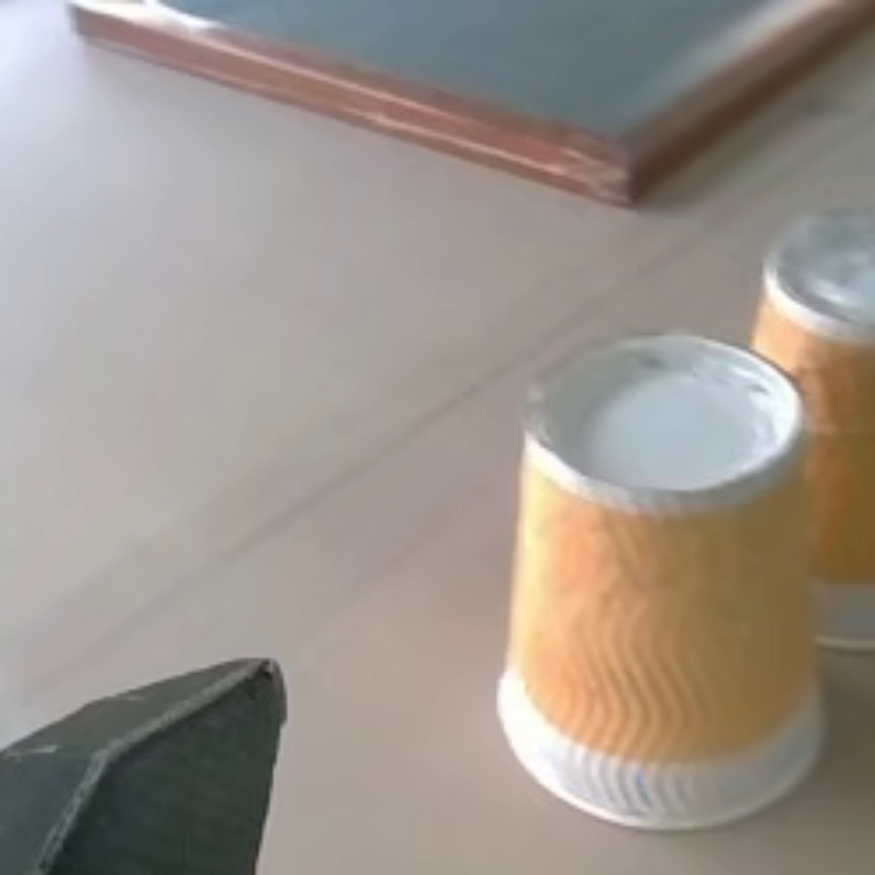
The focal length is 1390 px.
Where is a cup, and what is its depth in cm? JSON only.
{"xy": [656, 694], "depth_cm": 28.5}
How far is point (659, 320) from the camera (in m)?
0.451
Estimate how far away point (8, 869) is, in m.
0.067
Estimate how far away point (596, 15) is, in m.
0.601
